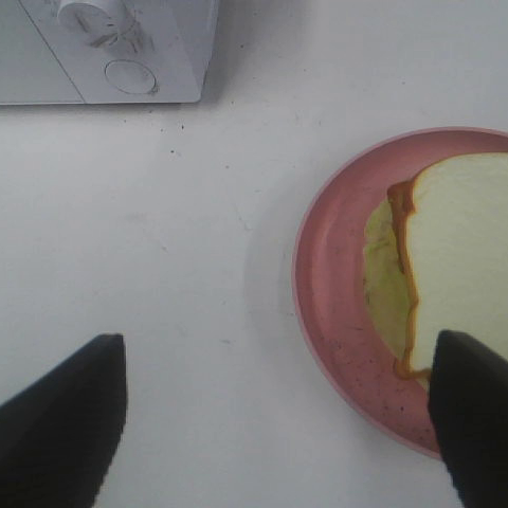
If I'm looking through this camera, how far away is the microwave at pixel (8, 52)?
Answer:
About 37.2 centimetres.
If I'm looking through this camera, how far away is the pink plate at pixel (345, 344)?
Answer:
About 32.6 centimetres.
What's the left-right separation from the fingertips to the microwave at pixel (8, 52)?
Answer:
Left by 18.1 centimetres.
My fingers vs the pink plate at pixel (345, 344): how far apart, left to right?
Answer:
Right by 4.5 centimetres.
